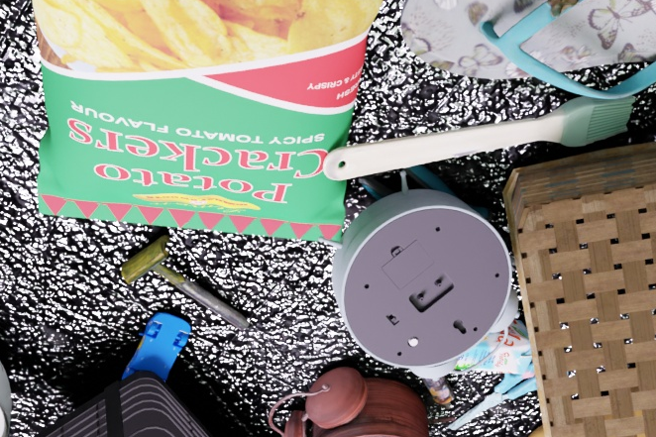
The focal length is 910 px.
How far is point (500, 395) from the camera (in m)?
0.821
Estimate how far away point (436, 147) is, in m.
0.575
